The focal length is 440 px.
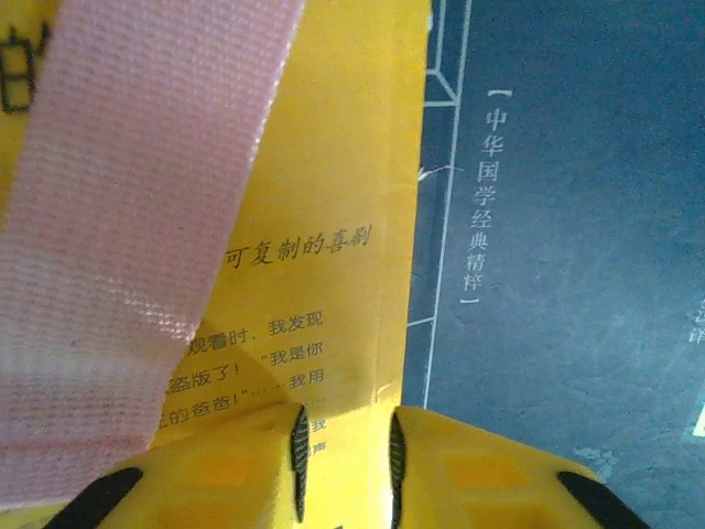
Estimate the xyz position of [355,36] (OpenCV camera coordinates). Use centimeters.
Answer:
(0.2, -3.7, 6.9)

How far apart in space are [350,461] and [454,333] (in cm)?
4.1

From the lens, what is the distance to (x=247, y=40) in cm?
6.0

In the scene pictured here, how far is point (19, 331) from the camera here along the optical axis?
0.06 meters

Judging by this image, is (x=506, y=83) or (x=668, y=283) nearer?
(x=506, y=83)

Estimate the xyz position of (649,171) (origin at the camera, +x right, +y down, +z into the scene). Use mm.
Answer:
(72, -23, 101)

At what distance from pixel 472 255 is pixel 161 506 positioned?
77mm

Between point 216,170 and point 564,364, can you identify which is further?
point 564,364

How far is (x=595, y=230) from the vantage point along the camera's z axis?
4.14 inches

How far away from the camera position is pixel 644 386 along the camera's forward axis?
0.419 feet

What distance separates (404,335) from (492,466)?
0.04 metres

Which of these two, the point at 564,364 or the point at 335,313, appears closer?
the point at 335,313

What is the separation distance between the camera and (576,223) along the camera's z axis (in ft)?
0.34

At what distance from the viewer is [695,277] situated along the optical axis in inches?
4.55

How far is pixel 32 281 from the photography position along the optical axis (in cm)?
6.0

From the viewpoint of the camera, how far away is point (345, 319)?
90 millimetres

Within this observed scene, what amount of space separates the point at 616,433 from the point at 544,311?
5.6 cm
